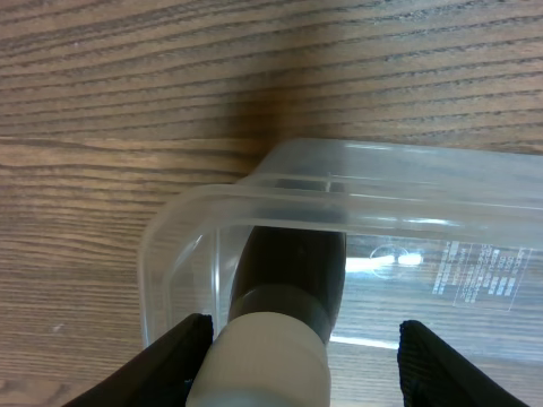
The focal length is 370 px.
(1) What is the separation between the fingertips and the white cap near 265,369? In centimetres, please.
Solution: Something like 2.7 centimeters.
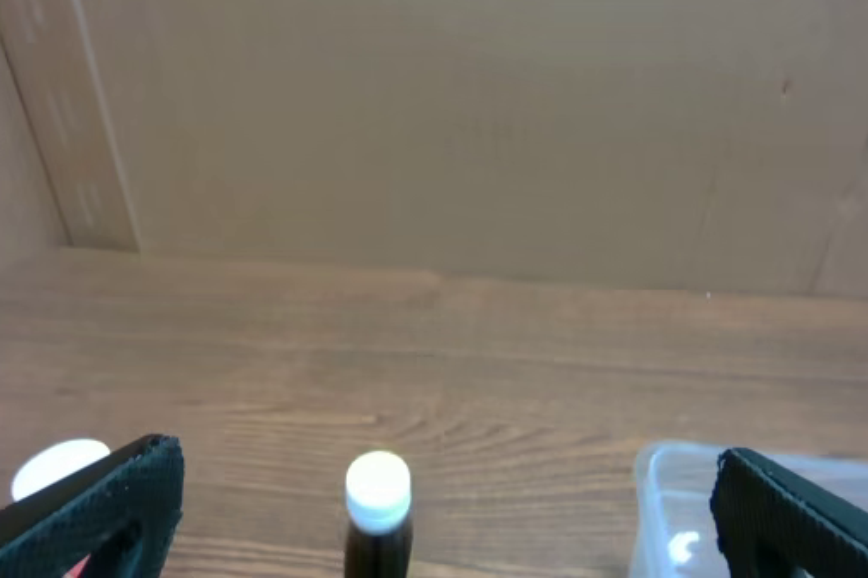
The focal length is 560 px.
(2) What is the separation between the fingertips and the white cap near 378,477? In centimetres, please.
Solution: Something like 17.5 centimeters.
